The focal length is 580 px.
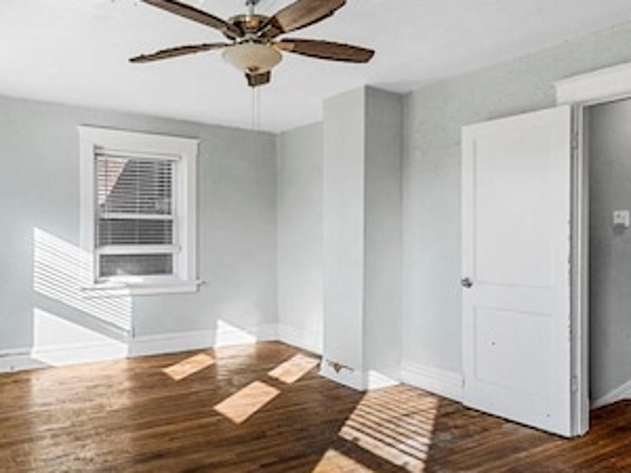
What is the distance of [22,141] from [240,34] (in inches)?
139

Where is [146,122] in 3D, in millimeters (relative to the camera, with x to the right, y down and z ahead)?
(-1712, -1165, 5947)

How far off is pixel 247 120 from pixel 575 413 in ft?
13.7

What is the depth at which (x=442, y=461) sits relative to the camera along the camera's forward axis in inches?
127

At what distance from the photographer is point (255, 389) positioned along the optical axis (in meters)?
4.71

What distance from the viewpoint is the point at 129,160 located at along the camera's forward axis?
5.95 metres

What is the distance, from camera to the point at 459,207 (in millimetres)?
4354

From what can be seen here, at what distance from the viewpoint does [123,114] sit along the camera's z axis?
5794mm

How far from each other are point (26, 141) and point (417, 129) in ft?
11.5

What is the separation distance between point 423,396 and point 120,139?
373cm

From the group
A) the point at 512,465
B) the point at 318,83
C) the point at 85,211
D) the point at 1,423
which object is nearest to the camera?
the point at 512,465

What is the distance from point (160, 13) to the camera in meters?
3.13

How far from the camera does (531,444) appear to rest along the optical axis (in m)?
3.48

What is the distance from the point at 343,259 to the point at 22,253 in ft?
9.52

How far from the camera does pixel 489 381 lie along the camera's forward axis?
159 inches

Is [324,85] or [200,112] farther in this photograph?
[200,112]

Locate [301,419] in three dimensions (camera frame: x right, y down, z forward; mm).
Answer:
(-86, 1222, 3966)

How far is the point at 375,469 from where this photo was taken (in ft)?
10.3

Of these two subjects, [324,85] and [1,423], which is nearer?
[1,423]

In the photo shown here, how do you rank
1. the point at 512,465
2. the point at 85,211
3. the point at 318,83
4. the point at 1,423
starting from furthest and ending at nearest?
the point at 85,211, the point at 318,83, the point at 1,423, the point at 512,465

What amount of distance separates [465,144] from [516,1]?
1292mm

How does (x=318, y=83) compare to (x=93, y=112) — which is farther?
(x=93, y=112)

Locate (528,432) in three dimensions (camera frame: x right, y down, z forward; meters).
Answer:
(1.35, 1.22, 3.68)
